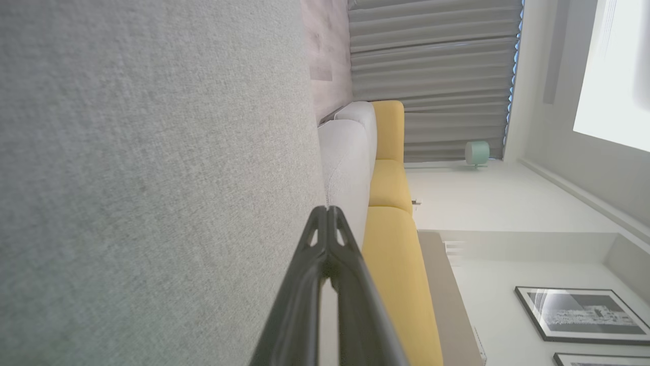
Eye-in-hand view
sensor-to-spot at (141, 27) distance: 0.108 meters
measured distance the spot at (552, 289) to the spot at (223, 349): 2.225 meters
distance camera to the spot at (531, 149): 3.072 meters
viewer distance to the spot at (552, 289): 1.608 meters
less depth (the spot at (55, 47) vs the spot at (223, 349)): the spot at (55, 47)
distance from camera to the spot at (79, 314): 0.089 meters
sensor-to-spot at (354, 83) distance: 3.445 meters
